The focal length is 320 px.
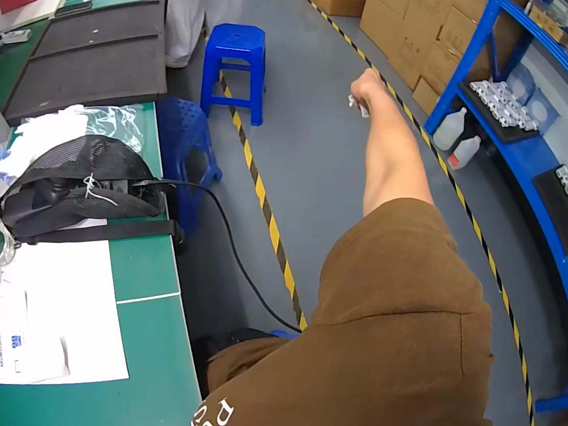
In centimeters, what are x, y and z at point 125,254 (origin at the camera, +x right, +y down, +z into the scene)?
(-23.4, 6.6, 42.7)

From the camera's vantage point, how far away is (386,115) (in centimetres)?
39.1

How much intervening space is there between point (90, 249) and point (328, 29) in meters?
2.827

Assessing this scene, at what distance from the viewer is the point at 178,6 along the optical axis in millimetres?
1462

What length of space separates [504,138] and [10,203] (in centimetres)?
200.4

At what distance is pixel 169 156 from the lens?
0.955 metres

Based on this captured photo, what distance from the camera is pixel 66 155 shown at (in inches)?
15.38

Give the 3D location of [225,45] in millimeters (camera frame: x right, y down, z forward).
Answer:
(-248, -772, 1292)

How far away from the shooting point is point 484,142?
1.813 m

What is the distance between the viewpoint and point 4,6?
2.310 ft

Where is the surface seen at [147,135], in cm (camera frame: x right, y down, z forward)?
(-25.6, -14.8, 54.5)

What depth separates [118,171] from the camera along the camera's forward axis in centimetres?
41.0

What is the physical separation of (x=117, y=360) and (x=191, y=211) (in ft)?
2.908

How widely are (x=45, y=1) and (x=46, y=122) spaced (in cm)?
92.4

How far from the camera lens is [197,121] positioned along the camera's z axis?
103.5 cm

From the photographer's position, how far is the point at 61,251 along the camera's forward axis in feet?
1.330
